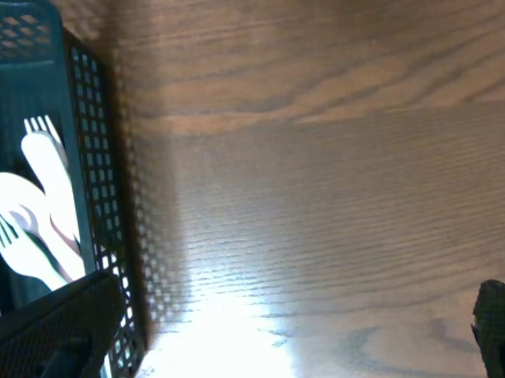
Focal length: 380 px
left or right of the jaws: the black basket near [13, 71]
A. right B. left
B.

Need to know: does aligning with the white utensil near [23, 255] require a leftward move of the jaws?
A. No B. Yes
B.

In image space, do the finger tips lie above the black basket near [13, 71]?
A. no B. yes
A.

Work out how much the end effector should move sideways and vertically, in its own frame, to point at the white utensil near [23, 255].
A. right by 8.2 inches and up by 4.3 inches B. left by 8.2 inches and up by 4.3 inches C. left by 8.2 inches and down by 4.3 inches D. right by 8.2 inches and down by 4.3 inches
C.

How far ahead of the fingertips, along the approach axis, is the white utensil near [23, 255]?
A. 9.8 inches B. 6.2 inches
B.

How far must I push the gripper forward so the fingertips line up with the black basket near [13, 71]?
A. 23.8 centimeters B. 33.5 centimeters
A.

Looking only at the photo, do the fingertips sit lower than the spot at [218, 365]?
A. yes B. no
B.

